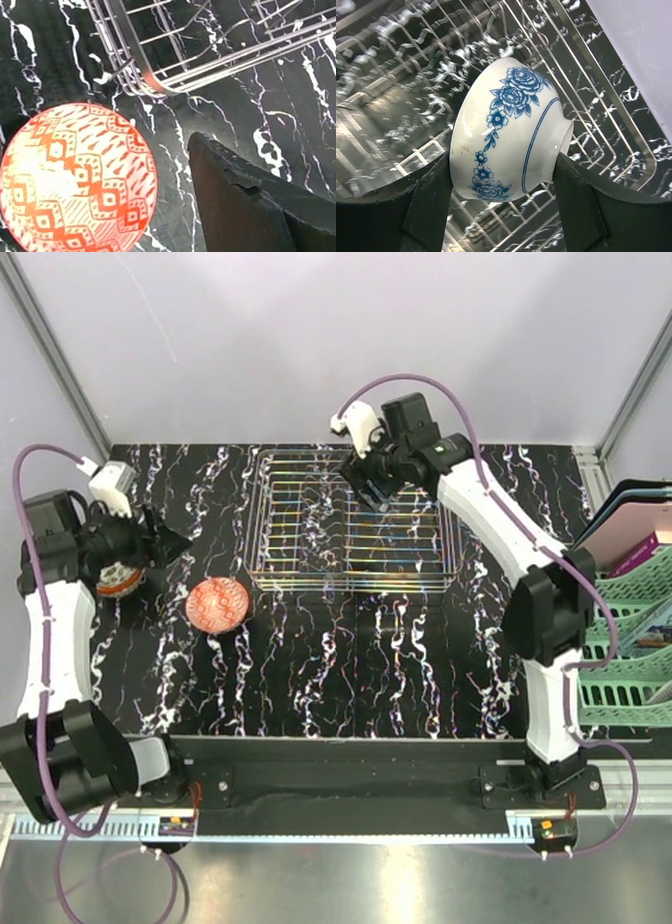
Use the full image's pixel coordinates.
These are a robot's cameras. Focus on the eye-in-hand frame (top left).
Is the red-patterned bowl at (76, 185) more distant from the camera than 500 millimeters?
nope
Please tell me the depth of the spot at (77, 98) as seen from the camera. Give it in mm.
~372 millimeters
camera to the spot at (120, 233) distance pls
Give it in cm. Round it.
~32 centimeters
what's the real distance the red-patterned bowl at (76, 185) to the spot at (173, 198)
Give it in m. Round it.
~0.13 meters
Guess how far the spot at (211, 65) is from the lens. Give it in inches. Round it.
~17 inches
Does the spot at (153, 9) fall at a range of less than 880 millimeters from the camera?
yep
